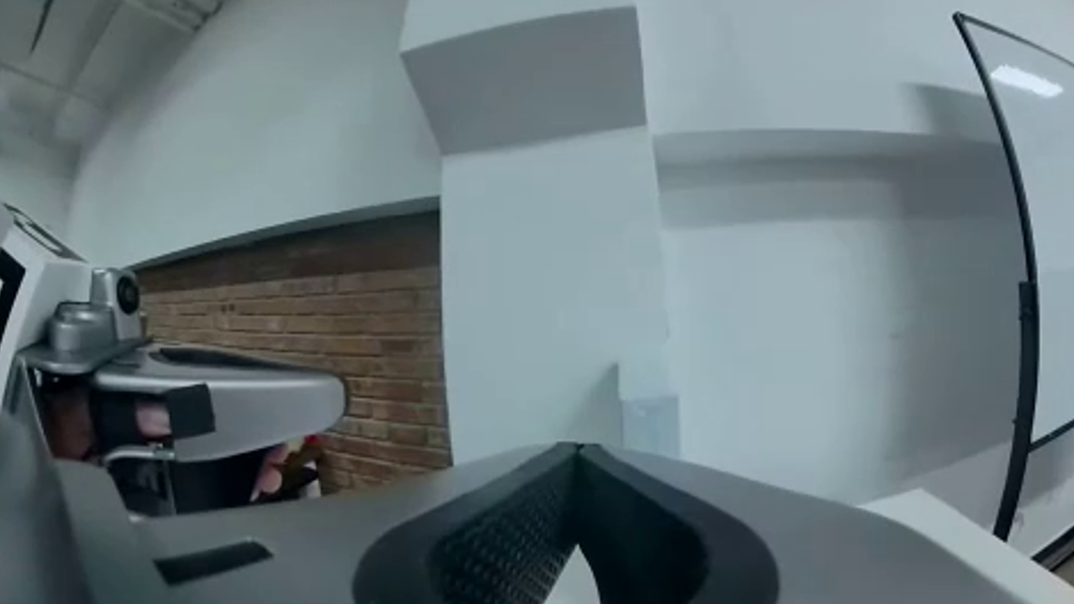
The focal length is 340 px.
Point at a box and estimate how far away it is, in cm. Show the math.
Pixel: (644, 424)
Opposite edges: (620, 405), (677, 402)
Size in pixels = √((677 − 620)² + (405 − 402)²) = 57 px
Real size ≈ 5.5 cm
Depth = focal length × real size / size in pixels = 340 × 5.5 / 57 = 32.8 cm
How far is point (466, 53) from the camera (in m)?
0.51
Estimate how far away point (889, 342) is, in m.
0.68
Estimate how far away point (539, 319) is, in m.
0.60
